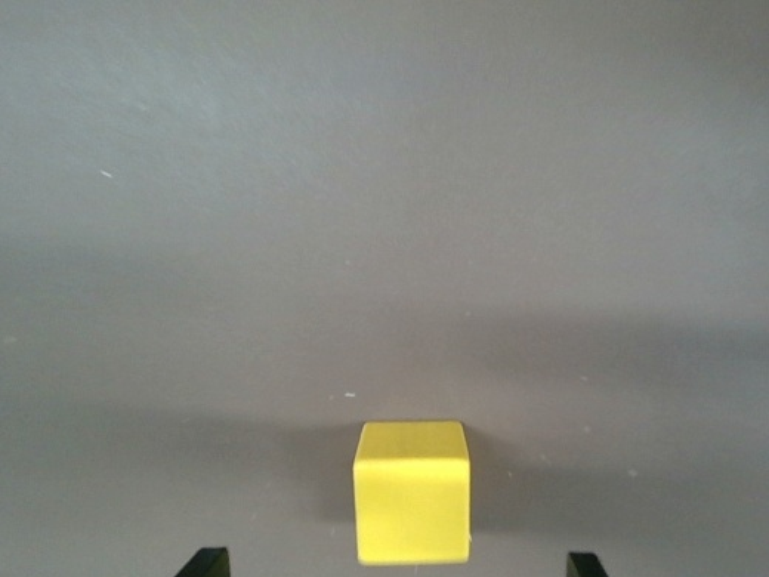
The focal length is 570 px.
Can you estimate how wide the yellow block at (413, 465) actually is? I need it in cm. 4.9 cm
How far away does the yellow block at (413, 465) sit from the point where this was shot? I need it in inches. 9.6 in
